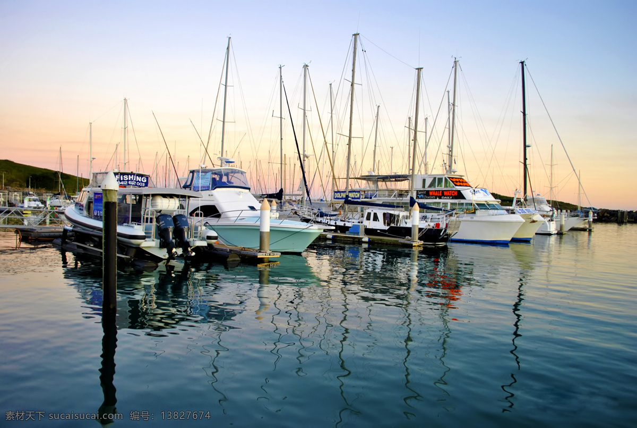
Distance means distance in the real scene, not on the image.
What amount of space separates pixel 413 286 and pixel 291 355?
8.03 meters

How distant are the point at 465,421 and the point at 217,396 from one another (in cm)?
324

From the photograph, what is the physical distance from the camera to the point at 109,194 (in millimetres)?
9594

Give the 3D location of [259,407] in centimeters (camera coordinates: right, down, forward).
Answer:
(-76, 251, 544)

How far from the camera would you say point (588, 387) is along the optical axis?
6.34 metres

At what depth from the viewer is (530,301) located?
12.2 metres

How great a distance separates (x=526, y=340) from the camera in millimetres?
8445

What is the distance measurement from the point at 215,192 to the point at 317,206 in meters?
24.9

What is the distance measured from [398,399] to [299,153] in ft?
103

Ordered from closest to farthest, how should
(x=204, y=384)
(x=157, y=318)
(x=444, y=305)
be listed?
(x=204, y=384), (x=157, y=318), (x=444, y=305)

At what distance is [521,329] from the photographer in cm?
926

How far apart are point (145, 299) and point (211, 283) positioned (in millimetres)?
2691

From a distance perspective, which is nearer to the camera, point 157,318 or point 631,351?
point 631,351

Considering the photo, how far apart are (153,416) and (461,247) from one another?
2777cm

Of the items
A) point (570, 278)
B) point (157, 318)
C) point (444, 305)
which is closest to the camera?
point (157, 318)

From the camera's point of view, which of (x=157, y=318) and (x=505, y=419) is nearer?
(x=505, y=419)

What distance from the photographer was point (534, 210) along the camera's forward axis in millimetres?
44062

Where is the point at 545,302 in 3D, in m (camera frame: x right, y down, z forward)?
(6.56, 2.56, 12.11)

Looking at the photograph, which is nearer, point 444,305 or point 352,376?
point 352,376

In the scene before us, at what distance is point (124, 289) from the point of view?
40.2 feet

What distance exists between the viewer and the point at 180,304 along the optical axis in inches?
421

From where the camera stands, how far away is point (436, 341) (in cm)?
824

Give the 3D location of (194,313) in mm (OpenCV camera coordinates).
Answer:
(-2917, 2339, 9812)
